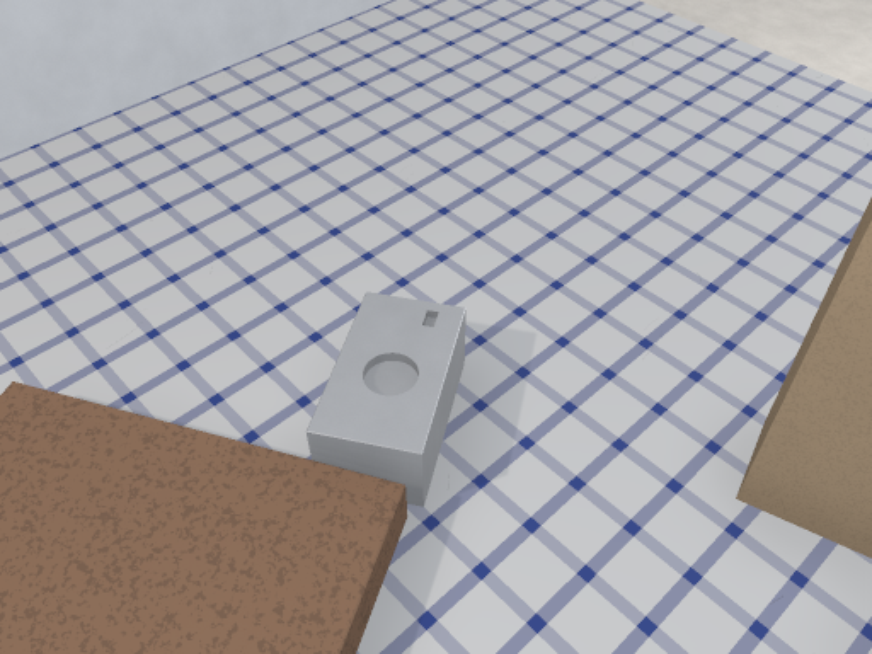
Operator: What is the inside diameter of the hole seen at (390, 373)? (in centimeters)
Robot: About 2.7 centimeters
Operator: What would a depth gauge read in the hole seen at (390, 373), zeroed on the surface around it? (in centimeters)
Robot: About 0.6 centimeters
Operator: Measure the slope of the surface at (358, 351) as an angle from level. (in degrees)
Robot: About 0°
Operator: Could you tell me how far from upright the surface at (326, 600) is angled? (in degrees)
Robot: About 90°
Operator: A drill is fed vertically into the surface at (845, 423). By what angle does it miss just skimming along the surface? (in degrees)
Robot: About 0°
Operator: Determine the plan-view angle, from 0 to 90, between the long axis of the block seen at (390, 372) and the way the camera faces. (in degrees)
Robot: About 14°
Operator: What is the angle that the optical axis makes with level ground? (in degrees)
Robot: About 46°
